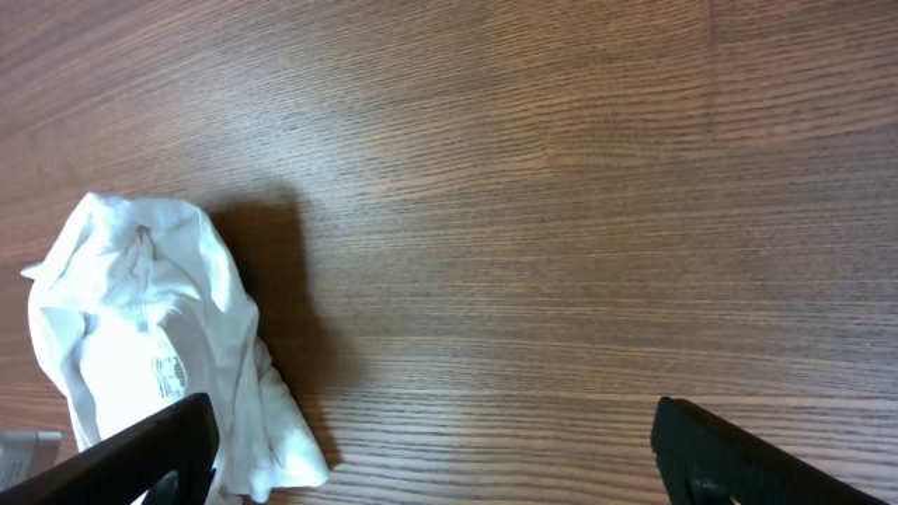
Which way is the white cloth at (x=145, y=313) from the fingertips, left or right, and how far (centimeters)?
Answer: left: 16.9
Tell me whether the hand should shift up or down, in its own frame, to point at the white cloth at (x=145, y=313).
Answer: down
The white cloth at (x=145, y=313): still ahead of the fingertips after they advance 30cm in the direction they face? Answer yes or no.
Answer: No.
